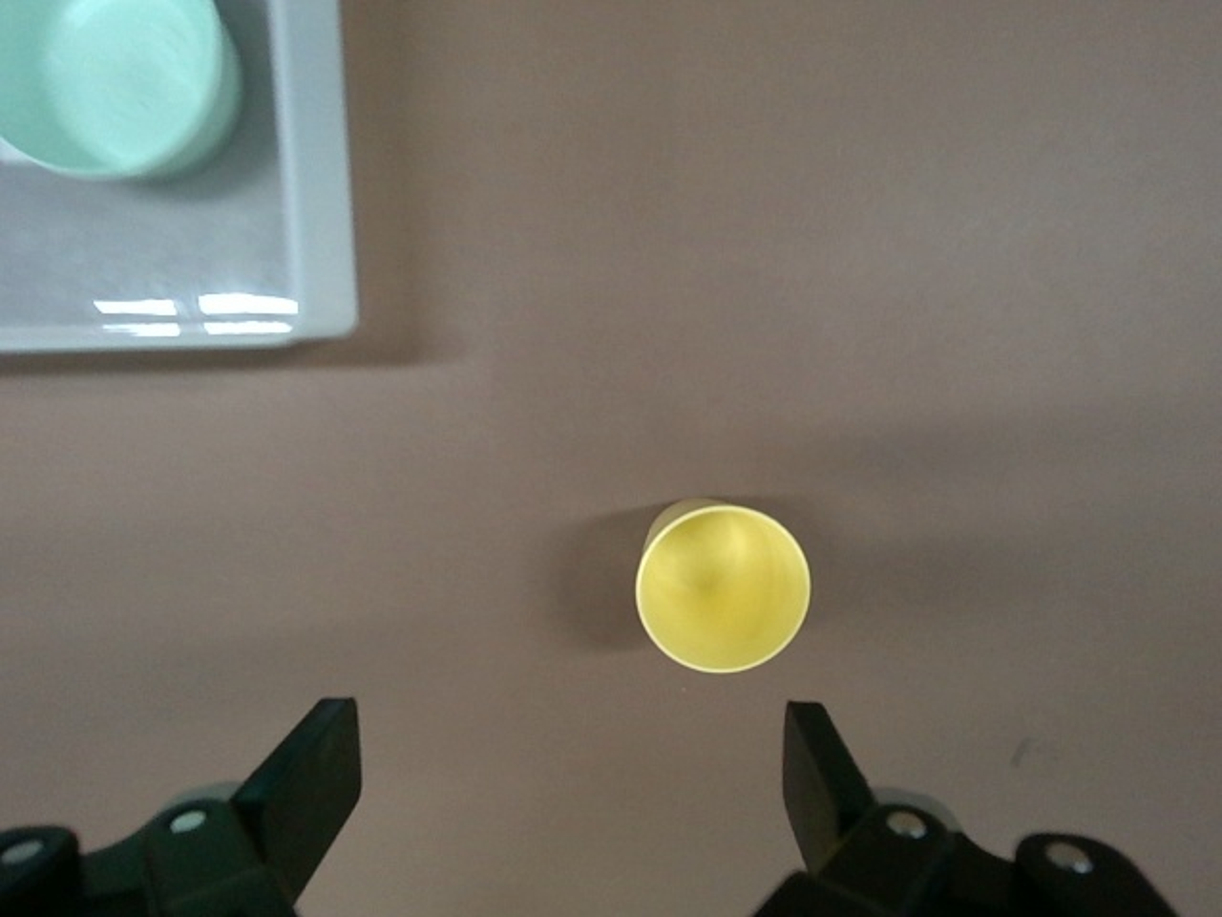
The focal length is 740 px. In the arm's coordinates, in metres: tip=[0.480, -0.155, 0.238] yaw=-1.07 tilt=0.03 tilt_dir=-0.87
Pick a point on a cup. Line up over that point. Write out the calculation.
Cup: pixel (722, 574)
Where the gripper would land: (584, 546)
Error right in the picture ≈ 0.073 m
Error up in the picture ≈ -0.016 m
Picture right, in the arm's axes = (cos(yaw), sin(yaw)) = (cos(-1.07), sin(-1.07)) = (0.480, -0.877)
Picture up, in the arm's axes = (-sin(yaw), cos(yaw)) = (0.877, 0.480)
Move = error right × picture right + error up × picture up = 0.073 × (0.480, -0.877) + (-0.016) × (0.877, 0.480) = (0.021, -0.072) m
Goal = tip + move = (0.480, -0.155) + (0.021, -0.072) = (0.501, -0.227) m
Length of the move = √(0.021² + (-0.072)²) = 0.075 m
Lined up to begin with (within 0.02 m)? 0.075 ≥ 0.02, so no
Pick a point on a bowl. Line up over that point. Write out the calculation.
Bowl: pixel (117, 86)
Where the gripper would land: (584, 546)
Error right in the picture ≈ -0.226 m
Error up in the picture ≈ 0.240 m
Picture right, in the arm's axes = (cos(yaw), sin(yaw)) = (cos(-1.07), sin(-1.07)) = (0.480, -0.877)
Picture up, in the arm's axes = (-sin(yaw), cos(yaw)) = (0.877, 0.480)
Move = error right × picture right + error up × picture up = -0.226 × (0.480, -0.877) + 0.240 × (0.877, 0.480) = (0.102, 0.313) m
Goal = tip + move = (0.480, -0.155) + (0.102, 0.313) = (0.582, 0.158) m
Length of the move = √(0.102² + 0.313²) = 0.329 m
Lined up to begin with (within 0.02 m)? 0.329 ≥ 0.02, so no
